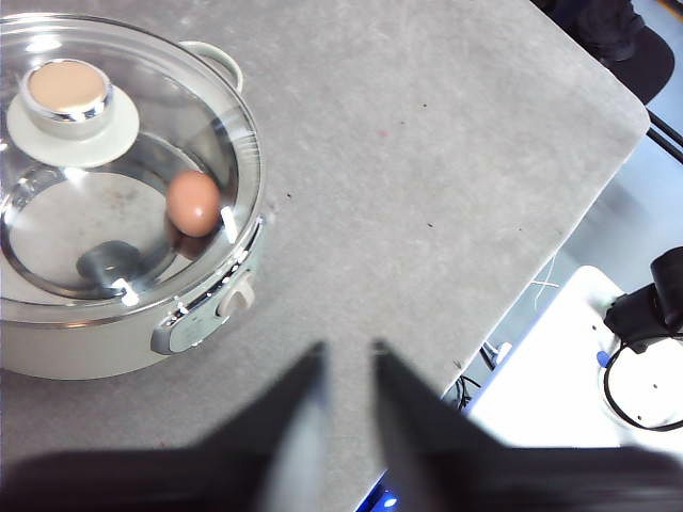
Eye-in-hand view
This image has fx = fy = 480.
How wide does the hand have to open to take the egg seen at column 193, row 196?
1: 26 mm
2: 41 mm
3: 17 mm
2
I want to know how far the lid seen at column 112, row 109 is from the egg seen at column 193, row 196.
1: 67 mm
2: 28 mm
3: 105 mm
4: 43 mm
3
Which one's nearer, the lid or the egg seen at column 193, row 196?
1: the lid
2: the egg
1
